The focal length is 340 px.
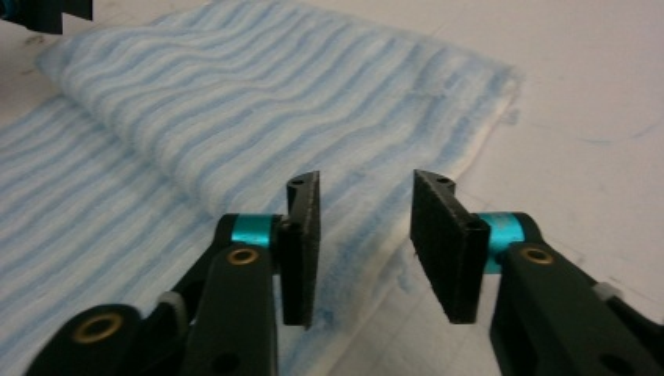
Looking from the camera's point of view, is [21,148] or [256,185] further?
[21,148]

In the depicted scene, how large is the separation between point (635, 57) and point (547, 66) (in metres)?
0.05

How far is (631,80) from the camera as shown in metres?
0.18

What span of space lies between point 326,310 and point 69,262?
4.86 inches

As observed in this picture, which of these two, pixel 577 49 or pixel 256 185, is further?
pixel 577 49

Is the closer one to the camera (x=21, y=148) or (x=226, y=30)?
(x=21, y=148)

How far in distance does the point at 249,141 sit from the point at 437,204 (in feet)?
0.41

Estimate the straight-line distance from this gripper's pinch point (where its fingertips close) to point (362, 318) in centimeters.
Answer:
4.5

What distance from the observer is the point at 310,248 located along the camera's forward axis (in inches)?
3.13

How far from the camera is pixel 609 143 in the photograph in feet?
0.53

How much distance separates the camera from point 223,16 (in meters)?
0.28

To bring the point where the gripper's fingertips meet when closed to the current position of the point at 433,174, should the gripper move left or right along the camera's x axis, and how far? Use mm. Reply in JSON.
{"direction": "right", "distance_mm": 22}

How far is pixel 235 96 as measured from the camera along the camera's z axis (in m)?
0.21

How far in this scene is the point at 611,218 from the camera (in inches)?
5.50

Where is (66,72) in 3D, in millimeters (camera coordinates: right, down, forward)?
(-177, -77, 226)

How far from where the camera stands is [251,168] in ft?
0.56

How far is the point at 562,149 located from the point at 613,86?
59mm

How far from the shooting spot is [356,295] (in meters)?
0.13

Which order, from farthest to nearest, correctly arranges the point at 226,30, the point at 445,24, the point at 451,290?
the point at 226,30
the point at 445,24
the point at 451,290

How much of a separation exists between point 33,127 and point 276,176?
17.9 cm

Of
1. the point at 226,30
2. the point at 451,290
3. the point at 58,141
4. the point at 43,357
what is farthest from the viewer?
the point at 226,30

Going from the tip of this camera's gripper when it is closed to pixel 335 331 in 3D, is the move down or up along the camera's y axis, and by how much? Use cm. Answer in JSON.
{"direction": "down", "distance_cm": 4.7}

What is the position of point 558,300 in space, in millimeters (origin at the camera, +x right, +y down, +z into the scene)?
(37, 18, 55)

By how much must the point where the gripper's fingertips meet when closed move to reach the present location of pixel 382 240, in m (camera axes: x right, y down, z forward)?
(0.013, 0.016, 0.032)

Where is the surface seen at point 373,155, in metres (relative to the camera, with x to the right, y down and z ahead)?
(0.021, -0.016, 0.174)

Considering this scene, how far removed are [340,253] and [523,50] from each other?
0.17 meters

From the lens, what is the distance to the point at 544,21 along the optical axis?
0.744 ft
